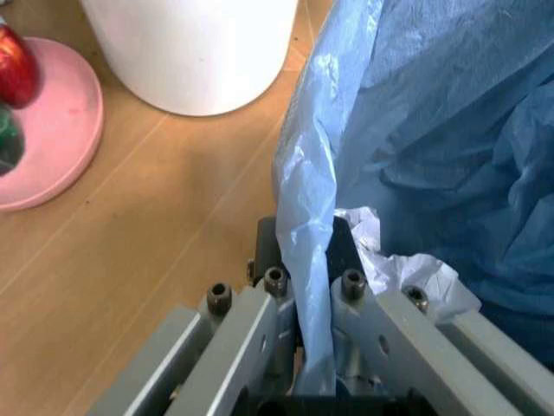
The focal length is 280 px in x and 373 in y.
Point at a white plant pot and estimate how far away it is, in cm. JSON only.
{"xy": [193, 56], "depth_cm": 37.6}
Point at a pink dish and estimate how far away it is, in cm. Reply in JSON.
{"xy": [61, 123], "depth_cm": 41.6}
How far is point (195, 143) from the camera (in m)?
0.455
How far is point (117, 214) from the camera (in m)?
0.400
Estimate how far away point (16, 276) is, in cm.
35.6
